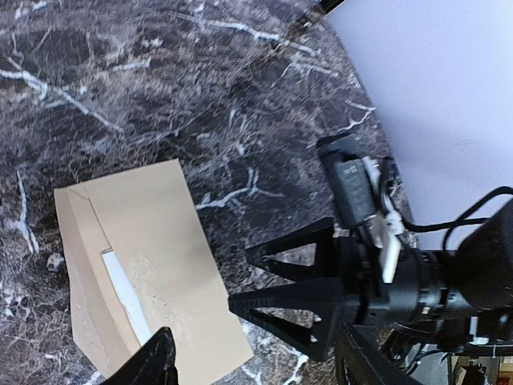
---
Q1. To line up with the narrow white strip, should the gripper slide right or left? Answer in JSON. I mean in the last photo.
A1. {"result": "left"}

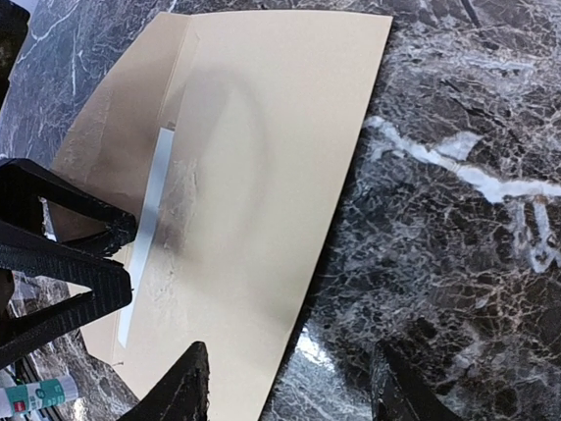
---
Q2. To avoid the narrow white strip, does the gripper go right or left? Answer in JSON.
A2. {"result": "right"}

